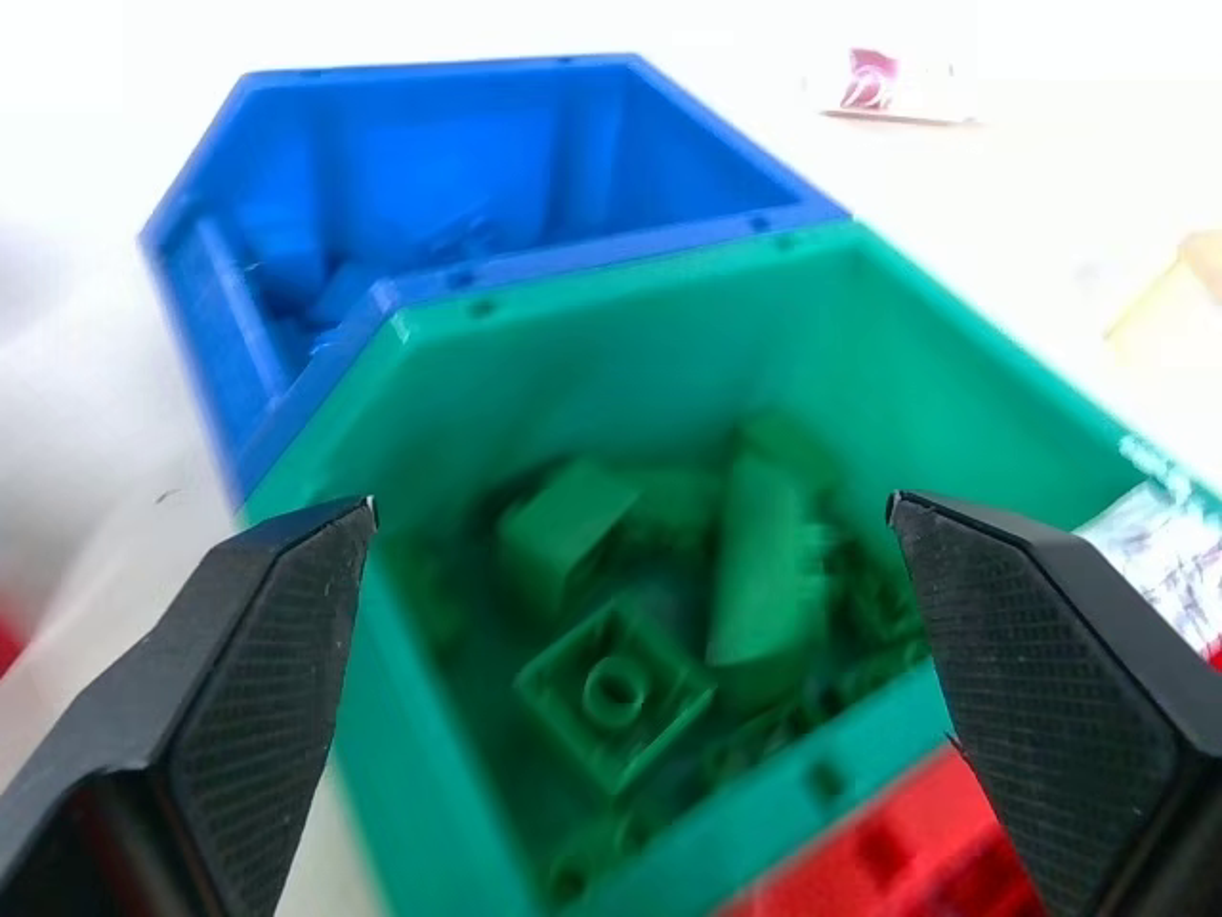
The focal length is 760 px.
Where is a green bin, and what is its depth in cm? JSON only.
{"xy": [969, 415], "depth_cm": 19.5}
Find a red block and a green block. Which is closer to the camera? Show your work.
Red block: pixel (927, 851), depth ~ 10.2 cm
Green block: pixel (613, 688), depth ~ 16.7 cm
Compare the depths: 10.2 < 16.7
Closer to the camera: red block
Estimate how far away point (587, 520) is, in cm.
18.7
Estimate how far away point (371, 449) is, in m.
0.157
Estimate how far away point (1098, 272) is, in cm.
39.4
